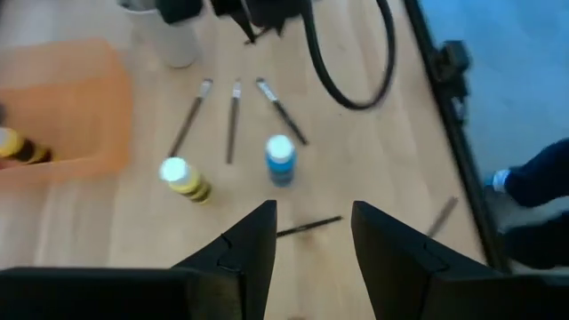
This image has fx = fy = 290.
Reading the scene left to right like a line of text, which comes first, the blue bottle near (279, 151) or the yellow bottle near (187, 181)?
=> The yellow bottle.
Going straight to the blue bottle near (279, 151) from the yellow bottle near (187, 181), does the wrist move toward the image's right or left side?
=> Right.
